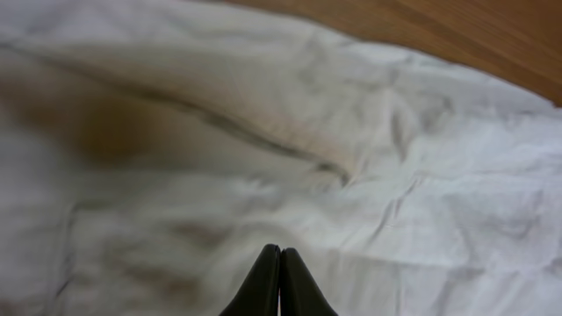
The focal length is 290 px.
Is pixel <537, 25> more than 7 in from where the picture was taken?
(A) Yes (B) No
A

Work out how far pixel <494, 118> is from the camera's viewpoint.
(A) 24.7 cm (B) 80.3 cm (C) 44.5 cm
A

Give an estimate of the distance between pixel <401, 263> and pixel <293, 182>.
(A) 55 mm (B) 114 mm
B

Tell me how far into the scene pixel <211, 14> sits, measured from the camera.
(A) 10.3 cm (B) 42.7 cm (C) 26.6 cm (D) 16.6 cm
D

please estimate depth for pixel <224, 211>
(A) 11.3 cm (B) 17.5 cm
B

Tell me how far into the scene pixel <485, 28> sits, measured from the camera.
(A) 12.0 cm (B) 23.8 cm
B

